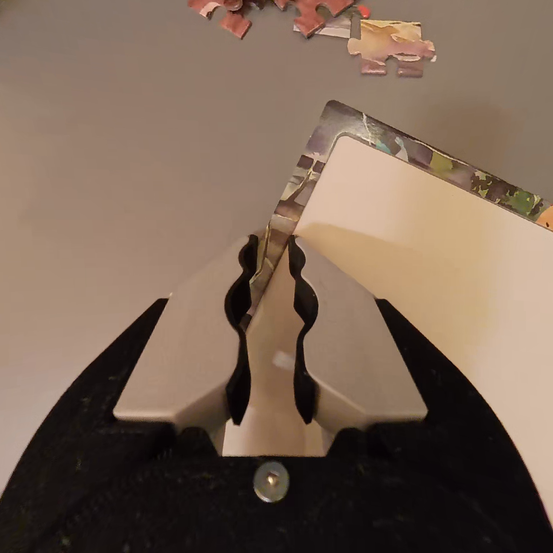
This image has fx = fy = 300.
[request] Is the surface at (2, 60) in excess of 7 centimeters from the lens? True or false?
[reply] true
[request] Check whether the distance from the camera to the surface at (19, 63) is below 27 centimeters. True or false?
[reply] true
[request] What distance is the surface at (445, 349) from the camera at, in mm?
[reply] Roughly 153 millimeters.
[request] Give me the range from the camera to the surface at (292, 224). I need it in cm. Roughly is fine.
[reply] That's 15 centimeters.
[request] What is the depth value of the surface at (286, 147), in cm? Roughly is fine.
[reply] 16 centimeters or so.
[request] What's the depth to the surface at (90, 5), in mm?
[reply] 158 millimeters, roughly.
